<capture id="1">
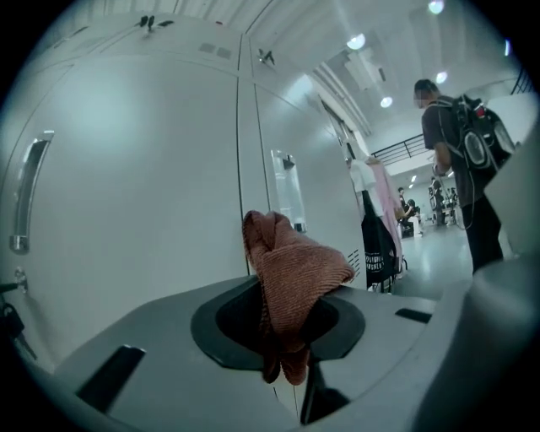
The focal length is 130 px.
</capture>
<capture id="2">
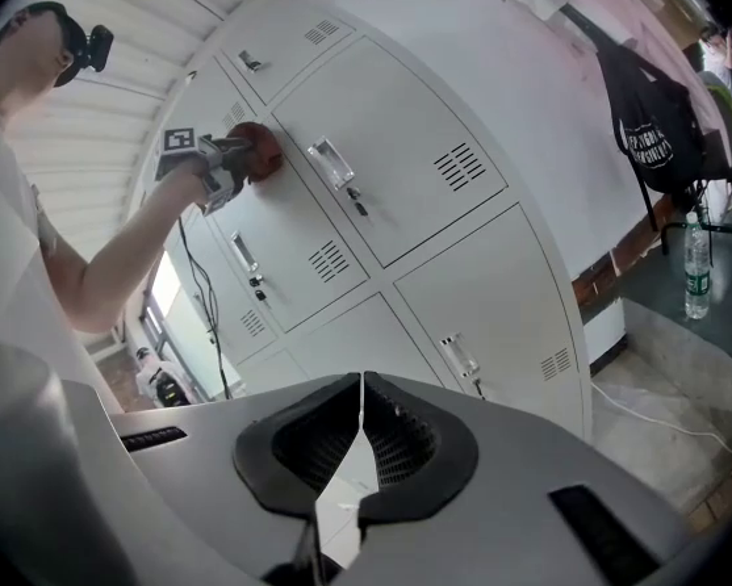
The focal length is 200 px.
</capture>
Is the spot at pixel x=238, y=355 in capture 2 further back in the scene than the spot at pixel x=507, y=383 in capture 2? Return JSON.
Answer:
{"estimate": true}
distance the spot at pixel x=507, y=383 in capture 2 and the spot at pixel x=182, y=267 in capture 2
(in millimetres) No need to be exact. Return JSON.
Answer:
{"estimate_mm": 970}
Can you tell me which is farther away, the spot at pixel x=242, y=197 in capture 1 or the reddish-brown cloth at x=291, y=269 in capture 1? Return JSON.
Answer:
{"estimate": "spot at pixel x=242, y=197 in capture 1"}
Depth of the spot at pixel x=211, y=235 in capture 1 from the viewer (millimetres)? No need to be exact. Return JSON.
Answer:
{"estimate_mm": 97}
